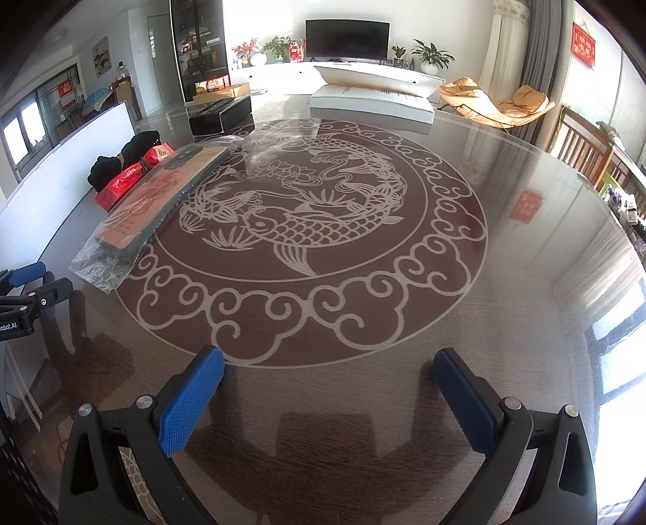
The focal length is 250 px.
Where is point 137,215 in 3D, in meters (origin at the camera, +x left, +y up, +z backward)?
(0.167, 0.054, -0.167)

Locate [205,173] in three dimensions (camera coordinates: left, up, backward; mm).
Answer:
(120, 102, -209)

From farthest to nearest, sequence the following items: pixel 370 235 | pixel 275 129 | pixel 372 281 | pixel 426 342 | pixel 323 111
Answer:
pixel 323 111 > pixel 275 129 > pixel 370 235 > pixel 372 281 > pixel 426 342

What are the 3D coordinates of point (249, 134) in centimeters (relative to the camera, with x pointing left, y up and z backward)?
(10.3, 18.9, -27.9)

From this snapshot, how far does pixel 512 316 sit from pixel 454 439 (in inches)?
3.47

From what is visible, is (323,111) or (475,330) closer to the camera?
(475,330)

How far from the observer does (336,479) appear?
0.081 metres

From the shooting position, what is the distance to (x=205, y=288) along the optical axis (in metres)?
0.138

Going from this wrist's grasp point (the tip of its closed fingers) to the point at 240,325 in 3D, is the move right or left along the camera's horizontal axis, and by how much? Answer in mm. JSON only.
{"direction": "left", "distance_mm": 47}

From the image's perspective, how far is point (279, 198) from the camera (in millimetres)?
189

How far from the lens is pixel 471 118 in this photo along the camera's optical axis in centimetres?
137.0

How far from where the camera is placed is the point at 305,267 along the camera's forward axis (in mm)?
148

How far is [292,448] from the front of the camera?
0.295 ft

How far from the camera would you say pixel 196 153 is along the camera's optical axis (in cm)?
22.7

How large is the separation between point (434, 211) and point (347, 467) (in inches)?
7.26

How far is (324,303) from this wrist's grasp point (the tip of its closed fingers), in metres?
0.023

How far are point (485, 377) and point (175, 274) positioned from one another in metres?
0.199

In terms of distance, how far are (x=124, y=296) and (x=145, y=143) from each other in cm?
23.6

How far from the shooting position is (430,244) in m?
0.161

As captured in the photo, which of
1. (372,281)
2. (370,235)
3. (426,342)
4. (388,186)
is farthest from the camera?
(388,186)

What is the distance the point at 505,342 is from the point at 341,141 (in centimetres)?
25.5

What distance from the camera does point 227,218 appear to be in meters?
0.176

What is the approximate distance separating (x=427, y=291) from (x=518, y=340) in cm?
7.0

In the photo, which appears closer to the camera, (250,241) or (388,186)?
(250,241)

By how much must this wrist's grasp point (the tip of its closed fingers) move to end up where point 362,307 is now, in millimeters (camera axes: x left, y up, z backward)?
(-18, 20, -3)

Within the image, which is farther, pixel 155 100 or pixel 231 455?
pixel 155 100

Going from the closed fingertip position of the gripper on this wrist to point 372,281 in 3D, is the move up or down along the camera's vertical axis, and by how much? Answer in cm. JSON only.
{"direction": "up", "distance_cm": 3.4}
